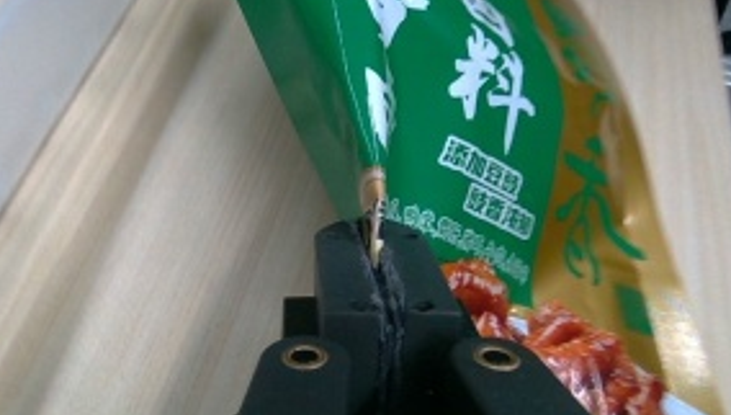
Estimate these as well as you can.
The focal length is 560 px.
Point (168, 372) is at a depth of 12.6 centimetres.
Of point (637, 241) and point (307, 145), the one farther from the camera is point (637, 241).
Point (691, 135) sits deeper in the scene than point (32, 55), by 9.8 centimetres.
